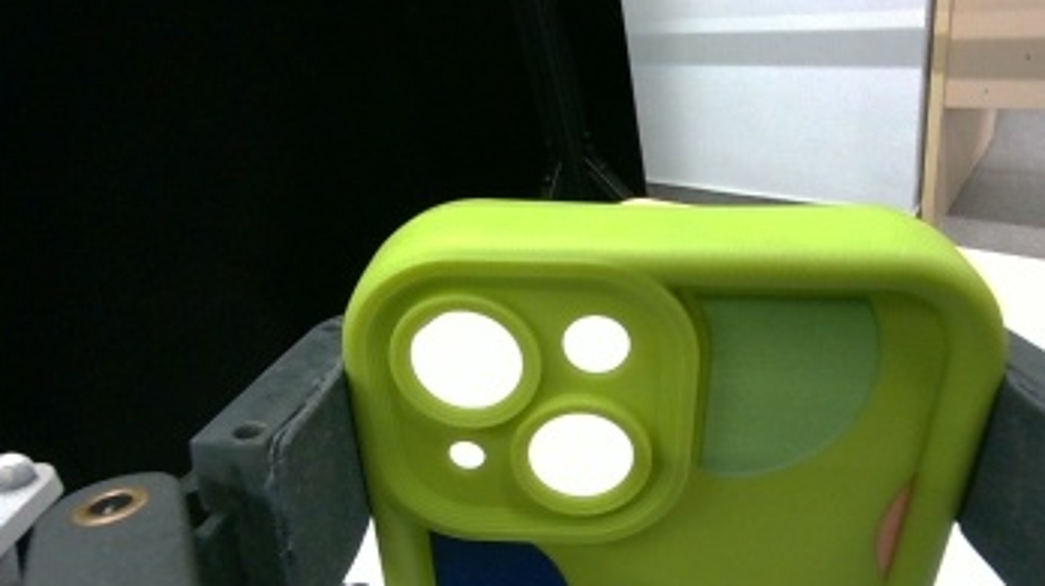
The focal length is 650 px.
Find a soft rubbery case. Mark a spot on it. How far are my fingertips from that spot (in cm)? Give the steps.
Where the fingertips would meet: pixel (644, 337), depth ≈ 11.2 cm
Soft rubbery case: pixel (671, 389), depth ≈ 7.6 cm
Ahead = object depth - fingertip depth = 7.6 - 11.2 = -3.6 cm
Right of the fingertips ≈ 0.0 cm
Down from the fingertips ≈ 0.4 cm
Total distance = √(ahead² + right² + down²) = √((-3.6)² + 0.0² + 0.4²) = 3.6 cm
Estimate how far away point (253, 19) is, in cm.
112.2
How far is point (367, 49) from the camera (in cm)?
129.5
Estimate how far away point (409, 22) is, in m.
1.34
